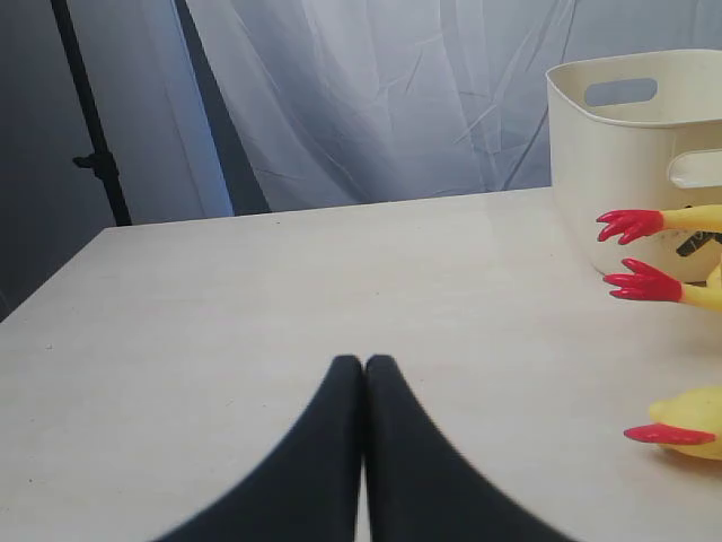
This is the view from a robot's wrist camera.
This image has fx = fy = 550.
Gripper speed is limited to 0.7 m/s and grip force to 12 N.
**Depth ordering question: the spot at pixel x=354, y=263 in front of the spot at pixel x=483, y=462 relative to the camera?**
No.

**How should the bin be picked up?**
By the rim or handle cutout

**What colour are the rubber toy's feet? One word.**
Red

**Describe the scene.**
A pale tabletop stands in front of a hanging translucent plastic sheet, with a black pole at the left. On the right are a cream bin and yellow and red rubber toys. Dark gripper fingers reach in from the bottom, and most of the table is empty.

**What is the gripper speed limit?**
The gripper speed limit is 0.7 m/s.

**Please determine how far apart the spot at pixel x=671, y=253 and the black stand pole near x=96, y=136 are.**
720 millimetres.

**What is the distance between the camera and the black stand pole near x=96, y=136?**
784 millimetres.

